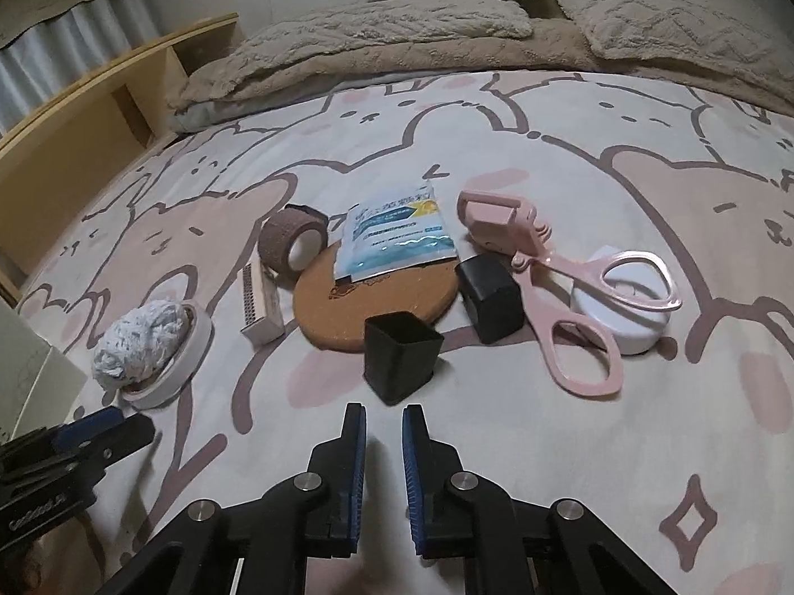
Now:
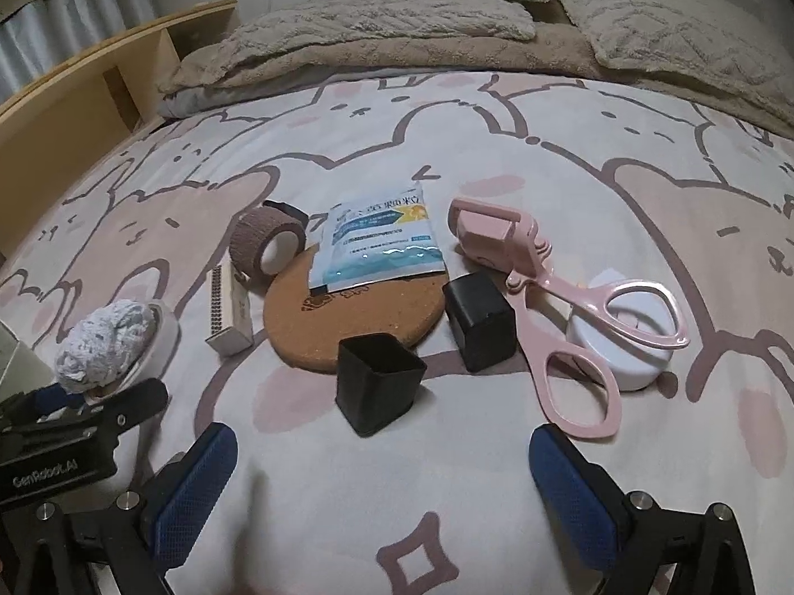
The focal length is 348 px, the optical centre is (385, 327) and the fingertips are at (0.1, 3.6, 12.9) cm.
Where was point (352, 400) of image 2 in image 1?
[379, 373]
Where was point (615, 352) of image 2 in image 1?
[615, 318]
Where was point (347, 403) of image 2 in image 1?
[374, 376]
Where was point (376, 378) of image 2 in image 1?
[400, 349]
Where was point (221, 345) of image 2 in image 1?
[255, 335]
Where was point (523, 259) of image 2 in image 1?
[525, 241]
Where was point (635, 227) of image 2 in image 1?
[633, 209]
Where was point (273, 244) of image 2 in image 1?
[299, 242]
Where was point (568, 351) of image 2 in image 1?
[571, 320]
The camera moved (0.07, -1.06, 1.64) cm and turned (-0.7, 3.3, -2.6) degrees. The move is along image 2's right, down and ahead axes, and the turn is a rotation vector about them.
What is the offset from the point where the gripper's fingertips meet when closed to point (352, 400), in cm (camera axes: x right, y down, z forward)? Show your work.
Match in image 1: (379, 373)
Lens distortion: small
With the camera's turn undone = (379, 373) rotated by (0.7, -3.3, 2.6) degrees = (357, 368)
Shift in y = 368 - 400 = -32 px
Pixels from centre = 368 - 327 = 41 px
Depth = (focal length * move down - pixels from centre * move ahead) / shift = (348 * (-1.06) - 41 * 1.64) / (-32) = (-368.88 - 67.24) / (-32) = -436.12 / (-32) = 13.6 cm
Right of the camera = (x - centre x) * depth / focal length = (352 - 385) * 13.6 / 348 = -1.3 cm
Down from the camera = (y - centre y) * depth / focal length = (400 - 327) * 13.6 / 348 = 2.9 cm
Offset = (right, down, depth) - fingertips = (-1.3, 2.9, 13.6) - (0.1, 3.6, 12.9) = (-1.4, -0.7, 0.7) cm
If I closed now, would that point be between the fingertips? maybe
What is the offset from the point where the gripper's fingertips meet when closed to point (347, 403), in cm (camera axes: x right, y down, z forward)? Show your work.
Match in image 1: (374, 376)
Lens distortion: small
With the camera's turn undone = (374, 376) rotated by (0.7, -3.3, 2.6) degrees = (352, 371)
Shift in y = 371 - 403 = -32 px
Pixels from centre = 371 - 327 = 44 px
Depth = (focal length * move down - pixels from centre * move ahead) / shift = (348 * (-1.06) - 44 * 1.64) / (-32) = (-368.88 - 72.16) / (-32) = -441.04 / (-32) = 13.8 cm
Right of the camera = (x - centre x) * depth / focal length = (347 - 385) * 13.8 / 348 = -1.5 cm
Down from the camera = (y - centre y) * depth / focal length = (403 - 327) * 13.8 / 348 = 3.0 cm
Offset = (right, down, depth) - fingertips = (-1.5, 3.0, 13.8) - (0.1, 3.6, 12.9) = (-1.6, -0.6, 0.9) cm
If I closed now, would that point be between the fingertips? maybe
